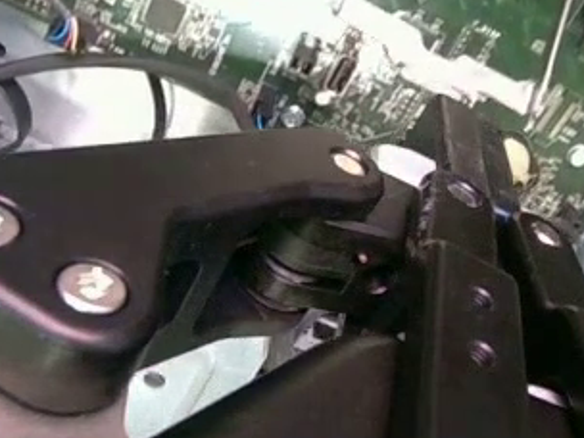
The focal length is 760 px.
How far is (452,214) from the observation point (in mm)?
114

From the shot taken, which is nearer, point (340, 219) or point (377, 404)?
point (377, 404)

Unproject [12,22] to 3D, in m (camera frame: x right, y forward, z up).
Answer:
(-0.095, 0.274, 0.068)

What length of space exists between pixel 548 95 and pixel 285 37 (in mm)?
91

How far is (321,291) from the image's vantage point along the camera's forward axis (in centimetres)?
11.1

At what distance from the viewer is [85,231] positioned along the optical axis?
7.9 cm

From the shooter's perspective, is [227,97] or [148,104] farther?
[148,104]

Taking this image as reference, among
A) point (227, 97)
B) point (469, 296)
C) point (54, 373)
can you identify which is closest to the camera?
point (54, 373)

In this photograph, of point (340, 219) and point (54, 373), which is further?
point (340, 219)

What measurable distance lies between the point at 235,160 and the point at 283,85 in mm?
163

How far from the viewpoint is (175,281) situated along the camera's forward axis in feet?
0.324

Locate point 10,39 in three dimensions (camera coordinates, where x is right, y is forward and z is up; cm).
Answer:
(-9.7, 27.8, 6.3)

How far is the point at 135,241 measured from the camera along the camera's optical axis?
80 millimetres

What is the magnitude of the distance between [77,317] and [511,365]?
0.045 metres

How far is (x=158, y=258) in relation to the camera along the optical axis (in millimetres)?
80

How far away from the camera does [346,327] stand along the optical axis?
114 mm

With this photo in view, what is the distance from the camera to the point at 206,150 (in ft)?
0.330

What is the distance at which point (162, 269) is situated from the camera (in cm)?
7.9

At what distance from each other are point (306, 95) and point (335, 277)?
6.20 inches

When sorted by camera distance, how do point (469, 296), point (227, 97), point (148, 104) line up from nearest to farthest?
point (469, 296) < point (227, 97) < point (148, 104)

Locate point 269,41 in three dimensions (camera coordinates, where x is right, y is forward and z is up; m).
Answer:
(-0.007, 0.252, 0.059)

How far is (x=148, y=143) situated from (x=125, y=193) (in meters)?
0.012

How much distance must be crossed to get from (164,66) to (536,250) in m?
0.166
